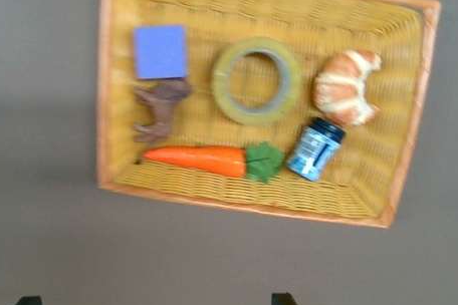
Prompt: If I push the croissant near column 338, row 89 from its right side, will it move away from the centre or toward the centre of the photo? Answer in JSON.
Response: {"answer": "toward the centre"}

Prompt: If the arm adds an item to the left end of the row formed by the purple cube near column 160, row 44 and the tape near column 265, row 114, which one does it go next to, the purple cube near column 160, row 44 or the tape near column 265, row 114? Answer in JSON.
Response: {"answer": "the purple cube"}

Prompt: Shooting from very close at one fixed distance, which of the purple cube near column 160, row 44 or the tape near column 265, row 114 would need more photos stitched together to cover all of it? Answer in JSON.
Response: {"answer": "the tape"}

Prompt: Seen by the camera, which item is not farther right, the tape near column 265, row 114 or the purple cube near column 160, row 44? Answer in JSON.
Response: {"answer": "the purple cube"}

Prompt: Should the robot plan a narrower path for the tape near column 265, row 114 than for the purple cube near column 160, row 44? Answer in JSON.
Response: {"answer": "no"}

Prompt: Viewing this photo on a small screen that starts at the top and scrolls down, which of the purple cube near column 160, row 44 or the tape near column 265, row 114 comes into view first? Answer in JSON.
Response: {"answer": "the purple cube"}

